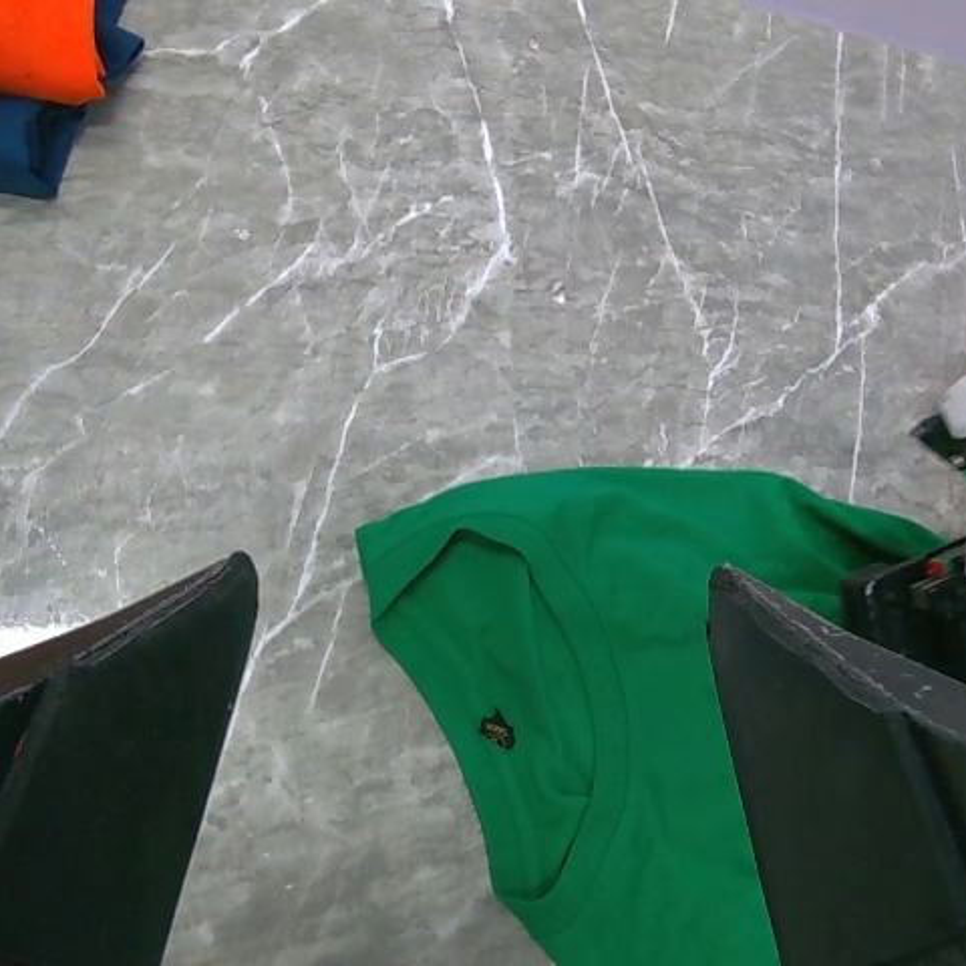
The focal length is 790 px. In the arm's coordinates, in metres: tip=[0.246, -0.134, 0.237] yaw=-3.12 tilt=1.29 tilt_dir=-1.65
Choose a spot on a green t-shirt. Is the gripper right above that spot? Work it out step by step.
Green t-shirt: pixel (538, 598)
Where the gripper would land: (326, 708)
Error right in the picture ≈ 0.089 m
Error up in the picture ≈ 0.052 m
Picture right, in the arm's axes = (cos(yaw), sin(yaw)) = (cos(-3.12), sin(-3.12)) = (-1.000, -0.022)
Picture up, in the arm's axes = (-sin(yaw), cos(yaw)) = (0.022, -1.000)
Move = error right * picture right + error up * picture up = 0.089 * (-1.000, -0.022) + 0.052 * (0.022, -1.000) = (-0.088, -0.054) m
Goal = tip + move = (0.246, -0.134) + (-0.088, -0.054) = (0.158, -0.188) m
Distance to move = sqrt((-0.088)^2 + (-0.054)^2) = 0.103 m
Lined up (within 0.02 m)? 0.103 >= 0.02, so no
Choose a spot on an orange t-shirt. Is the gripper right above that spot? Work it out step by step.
Orange t-shirt: pixel (27, 49)
Where the gripper would land: (326, 708)
Error right in the picture ≈ -0.168 m
Error up in the picture ≈ 0.273 m
Picture right, in the arm's axes = (cos(yaw), sin(yaw)) = (cos(-3.12), sin(-3.12)) = (-1.000, -0.022)
Picture up, in the arm's axes = (-sin(yaw), cos(yaw)) = (0.022, -1.000)
Move = error right * picture right + error up * picture up = -0.168 * (-1.000, -0.022) + 0.273 * (0.022, -1.000) = (0.174, -0.269) m
Goal = tip + move = (0.246, -0.134) + (0.174, -0.269) = (0.420, -0.403) m
Distance to move = sqrt(0.174^2 + (-0.269)^2) = 0.320 m
Lined up (within 0.02 m)? 0.320 >= 0.02, so no
